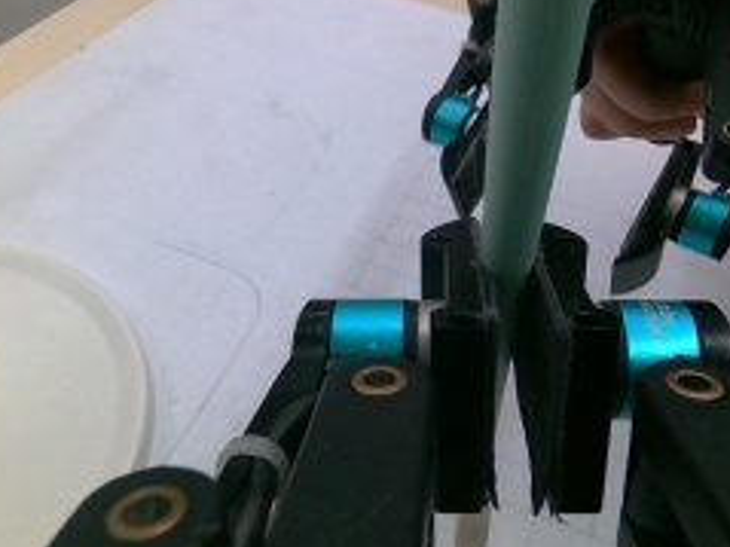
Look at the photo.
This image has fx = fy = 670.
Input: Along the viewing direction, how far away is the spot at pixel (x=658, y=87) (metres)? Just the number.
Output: 0.227
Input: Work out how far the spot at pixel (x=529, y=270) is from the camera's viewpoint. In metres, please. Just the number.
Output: 0.093
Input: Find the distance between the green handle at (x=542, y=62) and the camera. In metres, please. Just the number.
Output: 0.067
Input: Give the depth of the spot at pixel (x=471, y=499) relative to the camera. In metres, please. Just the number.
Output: 0.086
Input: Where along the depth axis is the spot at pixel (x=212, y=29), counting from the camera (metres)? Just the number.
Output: 0.509
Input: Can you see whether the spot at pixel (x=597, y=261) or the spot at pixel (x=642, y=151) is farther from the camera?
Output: spot at pixel (x=642, y=151)
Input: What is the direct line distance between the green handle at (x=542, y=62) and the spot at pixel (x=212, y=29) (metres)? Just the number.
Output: 0.490
